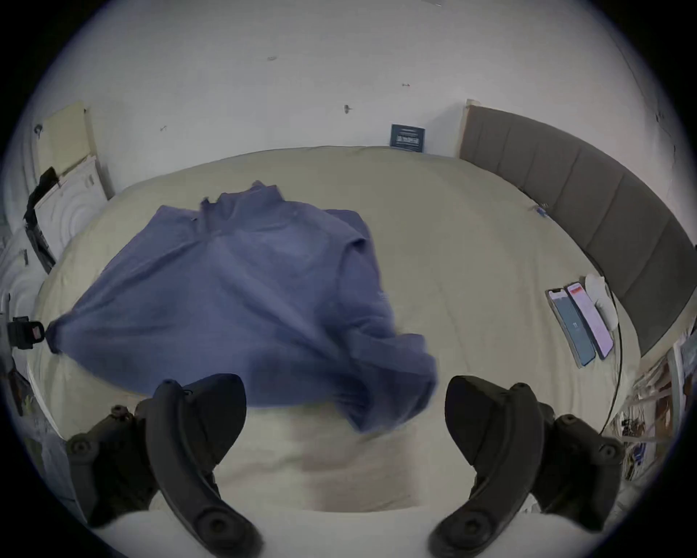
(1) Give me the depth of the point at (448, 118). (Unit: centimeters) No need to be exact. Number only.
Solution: 75
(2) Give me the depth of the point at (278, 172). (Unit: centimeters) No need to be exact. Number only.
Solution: 54
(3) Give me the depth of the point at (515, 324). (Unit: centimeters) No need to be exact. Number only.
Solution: 21
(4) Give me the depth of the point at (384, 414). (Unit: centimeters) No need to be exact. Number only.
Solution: 15
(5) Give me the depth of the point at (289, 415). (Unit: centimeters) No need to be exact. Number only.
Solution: 16
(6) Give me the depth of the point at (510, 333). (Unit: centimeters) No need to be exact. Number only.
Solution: 20
